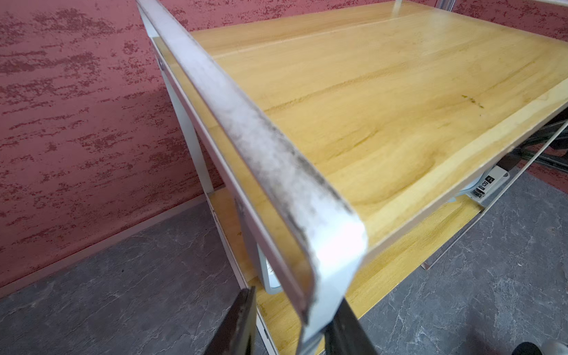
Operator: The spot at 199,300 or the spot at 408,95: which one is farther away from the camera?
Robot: the spot at 199,300
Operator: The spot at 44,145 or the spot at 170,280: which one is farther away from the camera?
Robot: the spot at 170,280
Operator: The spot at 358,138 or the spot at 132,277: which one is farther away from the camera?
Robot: the spot at 132,277
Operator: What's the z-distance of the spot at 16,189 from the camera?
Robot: 33.1 cm
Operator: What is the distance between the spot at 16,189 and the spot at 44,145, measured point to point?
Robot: 7.5 cm
